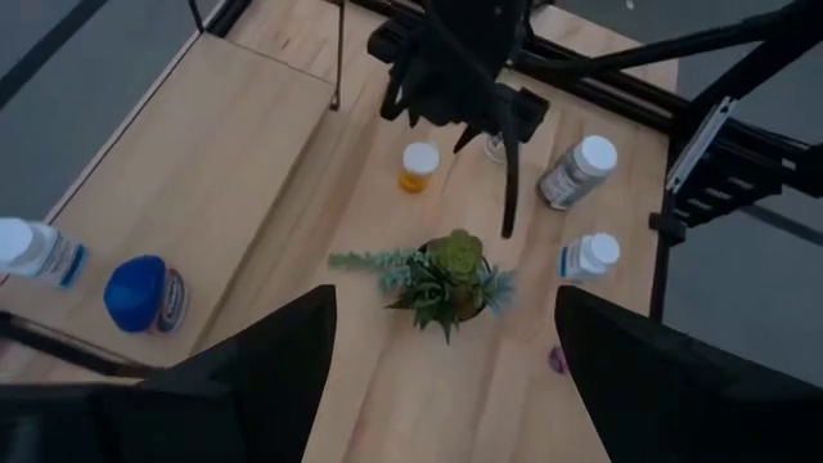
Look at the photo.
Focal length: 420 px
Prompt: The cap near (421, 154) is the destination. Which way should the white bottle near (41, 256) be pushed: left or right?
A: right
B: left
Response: A: right

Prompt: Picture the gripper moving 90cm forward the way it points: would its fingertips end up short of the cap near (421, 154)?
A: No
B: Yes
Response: A: No

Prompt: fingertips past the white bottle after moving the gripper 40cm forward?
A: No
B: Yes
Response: B: Yes

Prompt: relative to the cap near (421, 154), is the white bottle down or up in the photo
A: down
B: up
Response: A: down

